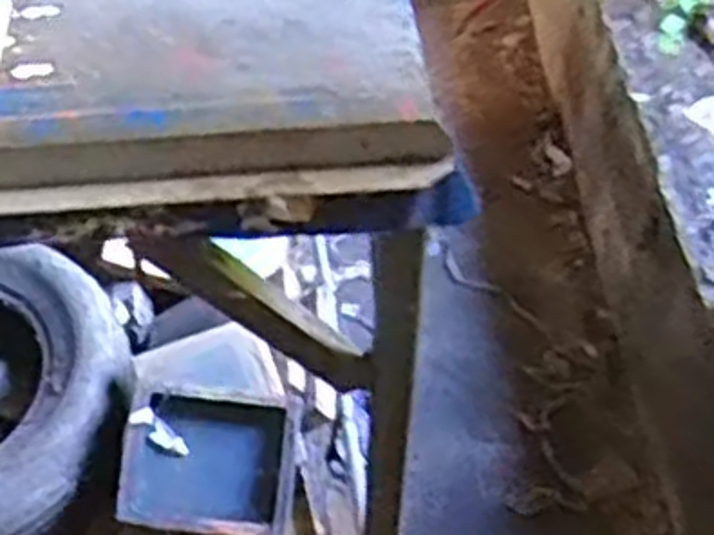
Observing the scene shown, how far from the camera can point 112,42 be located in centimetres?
99.6

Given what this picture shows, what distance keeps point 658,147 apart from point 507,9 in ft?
3.028

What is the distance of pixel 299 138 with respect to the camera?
86.7 cm

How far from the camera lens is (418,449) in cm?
171.5

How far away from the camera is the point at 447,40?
273.6cm

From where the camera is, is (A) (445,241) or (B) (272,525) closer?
(B) (272,525)

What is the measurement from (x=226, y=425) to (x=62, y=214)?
71.9 centimetres

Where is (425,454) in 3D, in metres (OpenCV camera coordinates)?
(0.105, 0.289, 1.714)

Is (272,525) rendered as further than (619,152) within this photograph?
No

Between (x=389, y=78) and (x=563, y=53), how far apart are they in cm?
148.3

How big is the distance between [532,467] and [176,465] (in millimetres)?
561

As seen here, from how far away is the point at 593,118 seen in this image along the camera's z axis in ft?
7.060

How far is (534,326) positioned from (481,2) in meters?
1.051

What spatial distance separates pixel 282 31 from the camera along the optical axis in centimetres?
101.0

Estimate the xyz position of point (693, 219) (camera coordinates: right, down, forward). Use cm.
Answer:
(47.3, -6.7, 161.9)

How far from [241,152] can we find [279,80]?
119mm

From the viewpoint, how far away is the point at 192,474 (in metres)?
1.527

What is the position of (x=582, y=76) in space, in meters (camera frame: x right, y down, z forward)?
(0.445, -0.378, 2.259)

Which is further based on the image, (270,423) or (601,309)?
(601,309)

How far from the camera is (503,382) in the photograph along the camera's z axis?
5.945 feet

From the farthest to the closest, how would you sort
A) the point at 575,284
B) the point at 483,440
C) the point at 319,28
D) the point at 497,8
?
1. the point at 497,8
2. the point at 575,284
3. the point at 483,440
4. the point at 319,28

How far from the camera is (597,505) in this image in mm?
1671

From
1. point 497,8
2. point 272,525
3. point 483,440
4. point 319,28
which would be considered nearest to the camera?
point 319,28
